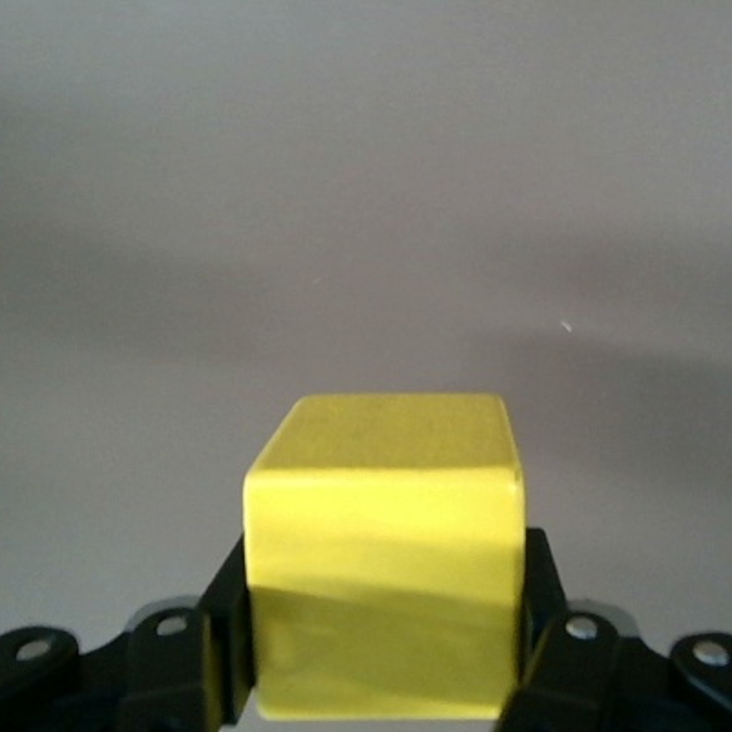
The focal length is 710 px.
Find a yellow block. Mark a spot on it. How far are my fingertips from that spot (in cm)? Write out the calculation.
Where the fingertips would meet: at (399, 566), depth: about 16.4 cm
Yellow block: at (382, 499), depth: about 12.3 cm
Ahead = object depth - fingertip depth = 12.3 - 16.4 = -4.1 cm
Right of the fingertips: about 0.0 cm
Down from the fingertips: about -2.7 cm
Distance = sqrt(ahead^2 + right^2 + down^2) = sqrt((-4.1)^2 + 0.0^2 + (-2.7)^2) = 4.9 cm
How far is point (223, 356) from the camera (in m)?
0.375
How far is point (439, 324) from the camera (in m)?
0.361
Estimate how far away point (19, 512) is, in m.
0.414
